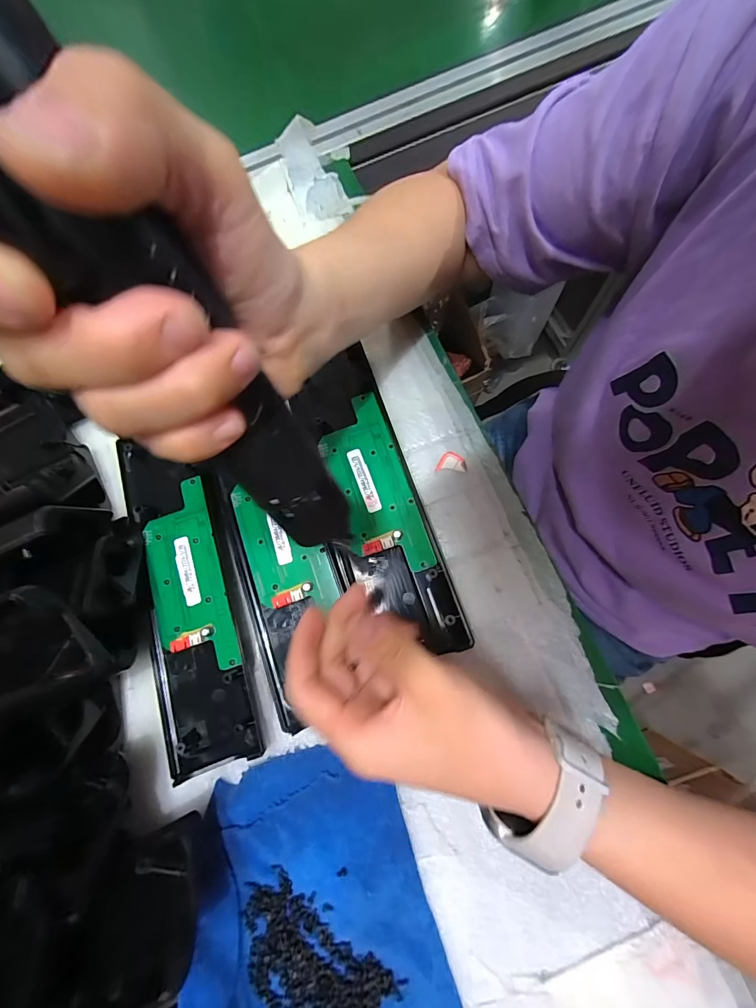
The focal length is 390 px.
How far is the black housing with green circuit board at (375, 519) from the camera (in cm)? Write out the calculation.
Opposite edges: (330, 361), (442, 655)
True size ≈ 22.4 cm
Apparent size = √((442 - 330)² + (655 - 361)²) = 315 px
Depth = focal length · true size / apparent size = 390 · 22.4 / 315 = 27.7 cm
